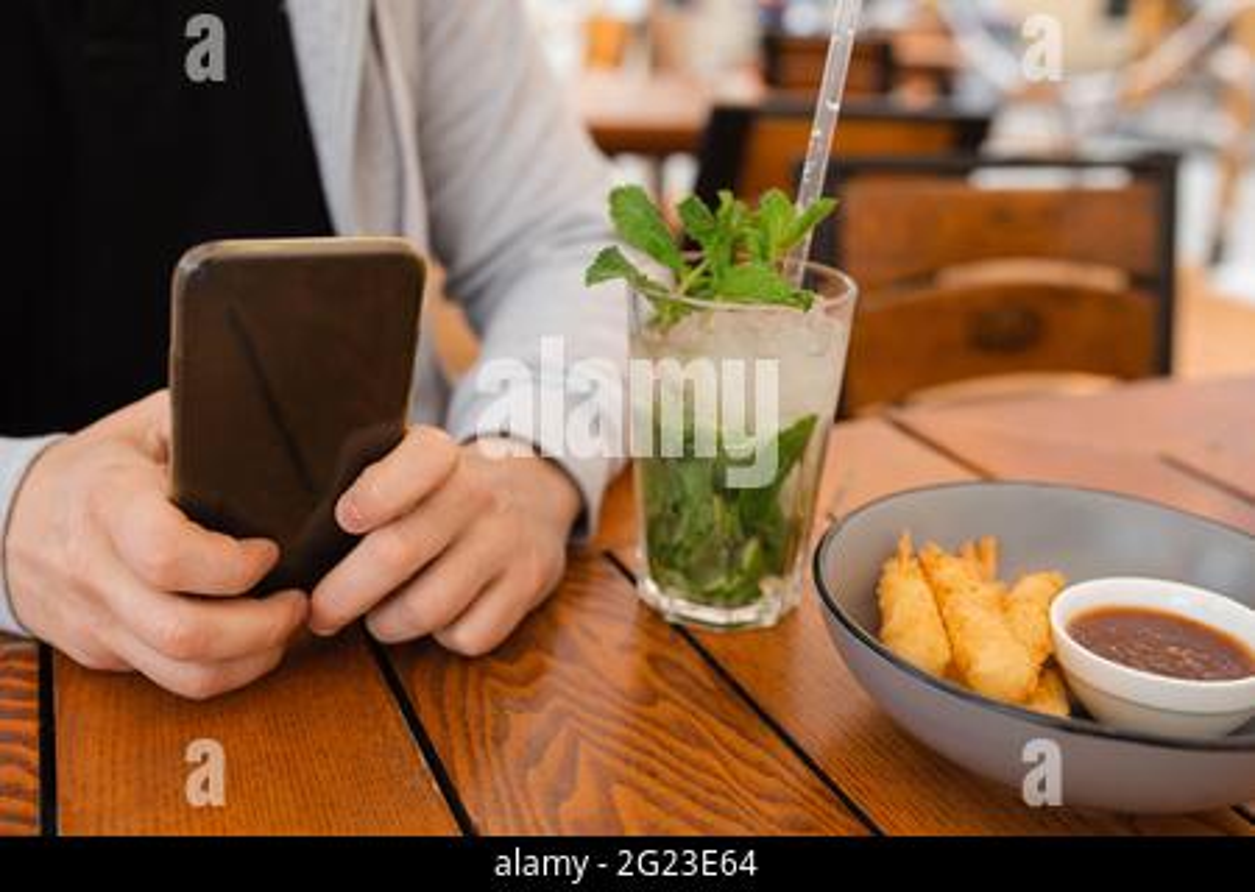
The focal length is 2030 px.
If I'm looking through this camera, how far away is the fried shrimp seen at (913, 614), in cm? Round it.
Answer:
75
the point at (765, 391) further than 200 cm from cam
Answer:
No.
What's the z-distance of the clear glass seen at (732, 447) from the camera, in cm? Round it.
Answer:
80
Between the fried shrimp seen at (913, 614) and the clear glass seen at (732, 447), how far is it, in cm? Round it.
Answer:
10
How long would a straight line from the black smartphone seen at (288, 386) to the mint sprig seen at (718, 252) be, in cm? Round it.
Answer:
18
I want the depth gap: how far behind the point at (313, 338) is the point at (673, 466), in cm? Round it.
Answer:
11
